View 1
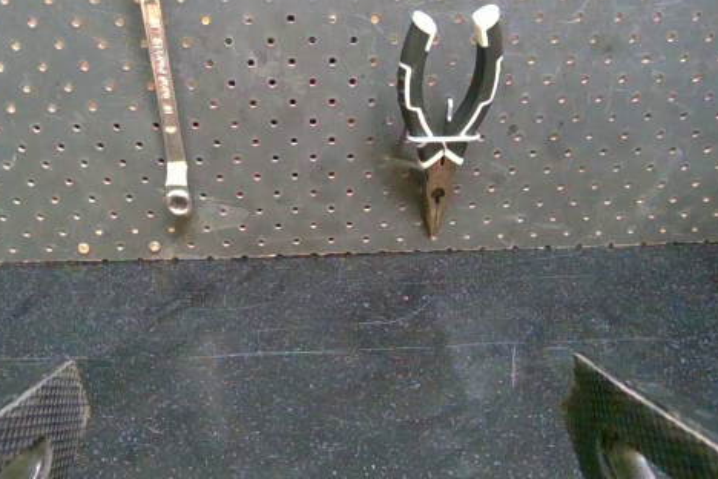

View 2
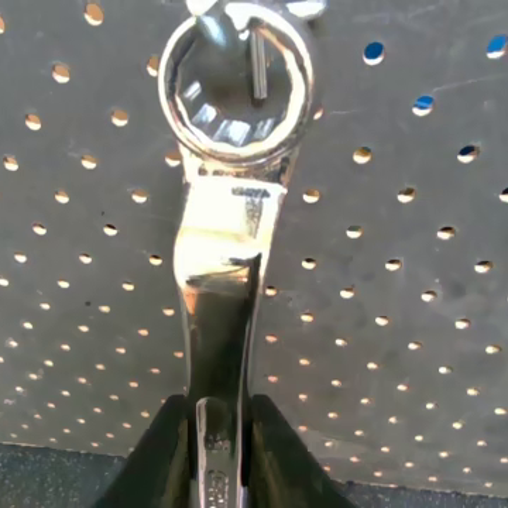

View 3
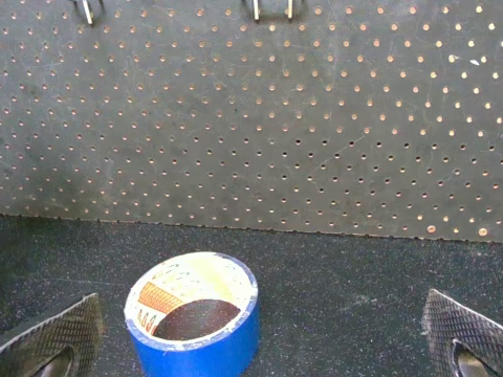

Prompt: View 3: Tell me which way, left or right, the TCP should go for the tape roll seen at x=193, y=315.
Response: left

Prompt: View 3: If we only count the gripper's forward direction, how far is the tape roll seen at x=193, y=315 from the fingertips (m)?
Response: 0.126 metres

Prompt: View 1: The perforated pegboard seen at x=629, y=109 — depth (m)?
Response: 0.337 metres

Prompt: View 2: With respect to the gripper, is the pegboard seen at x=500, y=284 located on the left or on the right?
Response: right

